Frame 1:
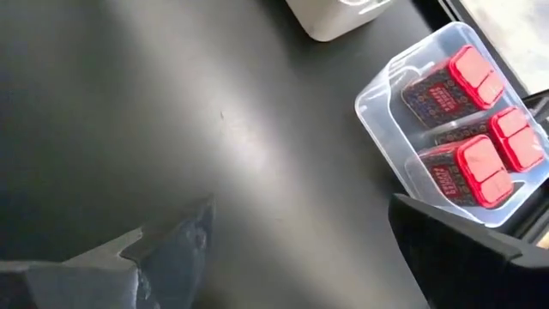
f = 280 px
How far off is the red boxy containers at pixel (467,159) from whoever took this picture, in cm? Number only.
26.8
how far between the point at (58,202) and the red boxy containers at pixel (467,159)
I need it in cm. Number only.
39.0
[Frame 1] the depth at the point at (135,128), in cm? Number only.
28.0
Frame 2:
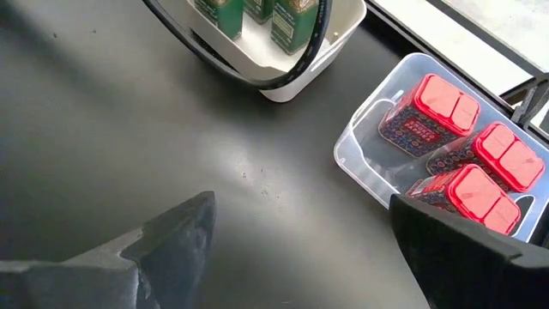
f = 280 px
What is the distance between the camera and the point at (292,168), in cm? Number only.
32.7
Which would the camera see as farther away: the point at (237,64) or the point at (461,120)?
point at (237,64)
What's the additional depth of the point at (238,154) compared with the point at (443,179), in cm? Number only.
4.4
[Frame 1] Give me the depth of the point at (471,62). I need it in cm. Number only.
29.1
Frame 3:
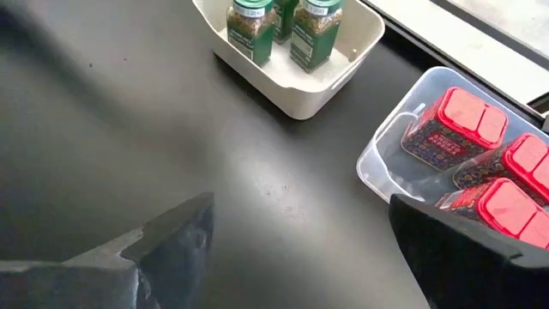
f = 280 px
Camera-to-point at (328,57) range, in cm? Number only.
37.4
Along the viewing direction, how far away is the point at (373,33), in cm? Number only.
31.9
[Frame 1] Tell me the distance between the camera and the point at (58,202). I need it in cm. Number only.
25.3
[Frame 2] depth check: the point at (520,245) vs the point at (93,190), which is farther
point at (93,190)
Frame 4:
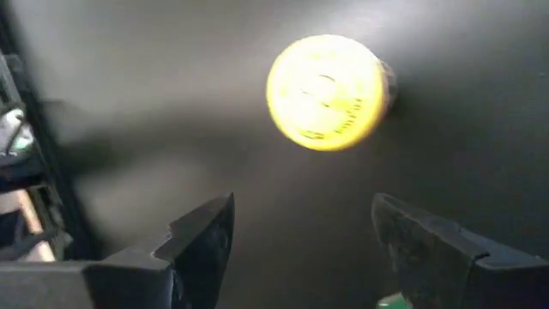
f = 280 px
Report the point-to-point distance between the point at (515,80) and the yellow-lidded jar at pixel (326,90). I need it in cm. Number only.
14.0
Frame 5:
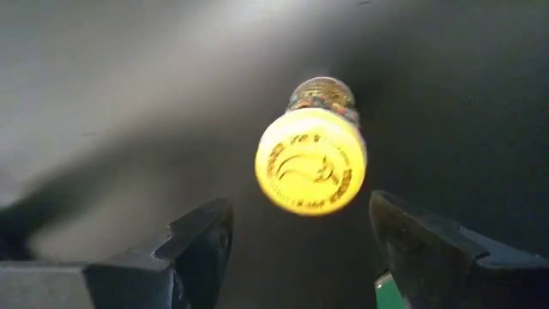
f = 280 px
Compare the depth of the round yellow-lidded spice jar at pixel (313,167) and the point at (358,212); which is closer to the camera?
round yellow-lidded spice jar at pixel (313,167)
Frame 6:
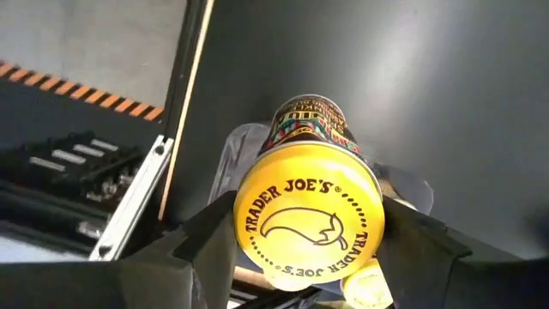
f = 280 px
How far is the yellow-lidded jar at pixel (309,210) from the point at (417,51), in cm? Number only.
28.3
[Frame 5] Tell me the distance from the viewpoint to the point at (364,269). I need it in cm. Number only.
28.2
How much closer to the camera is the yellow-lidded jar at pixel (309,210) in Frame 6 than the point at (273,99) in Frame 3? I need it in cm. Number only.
26.9
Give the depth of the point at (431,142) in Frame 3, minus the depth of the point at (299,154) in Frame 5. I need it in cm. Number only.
18.7
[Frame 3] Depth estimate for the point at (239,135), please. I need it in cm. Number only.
34.3
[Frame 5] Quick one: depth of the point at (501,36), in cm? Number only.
17.6
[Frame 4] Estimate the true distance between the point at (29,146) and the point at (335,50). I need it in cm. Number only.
49.3
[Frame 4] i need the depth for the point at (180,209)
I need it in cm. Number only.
33.2
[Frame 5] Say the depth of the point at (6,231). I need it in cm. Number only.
38.4
